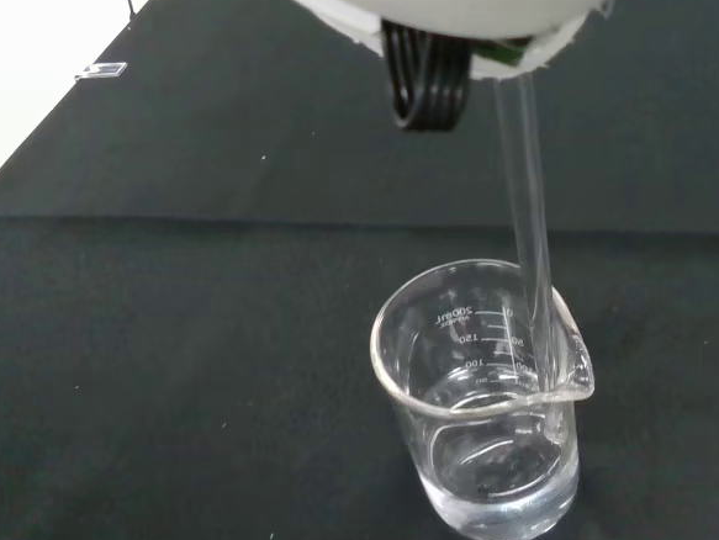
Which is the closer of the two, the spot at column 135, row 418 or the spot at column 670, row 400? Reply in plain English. The spot at column 670, row 400, by the look of it.
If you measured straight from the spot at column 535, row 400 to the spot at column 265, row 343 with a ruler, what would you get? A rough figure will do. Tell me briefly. About 20 cm, straight-line.
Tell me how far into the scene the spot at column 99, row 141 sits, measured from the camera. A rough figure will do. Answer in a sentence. It's about 59 cm away.
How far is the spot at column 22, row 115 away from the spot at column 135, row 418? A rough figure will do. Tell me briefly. Roughly 207 cm.
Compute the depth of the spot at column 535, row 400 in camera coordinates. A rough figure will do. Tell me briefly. Roughly 23 cm.
